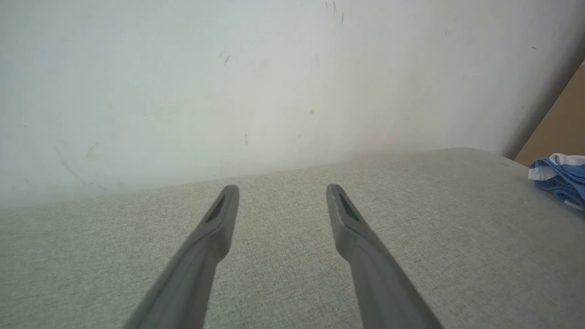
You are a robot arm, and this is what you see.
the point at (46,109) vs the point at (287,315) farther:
point at (46,109)
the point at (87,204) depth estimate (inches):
8.8
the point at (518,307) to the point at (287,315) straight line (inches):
6.7
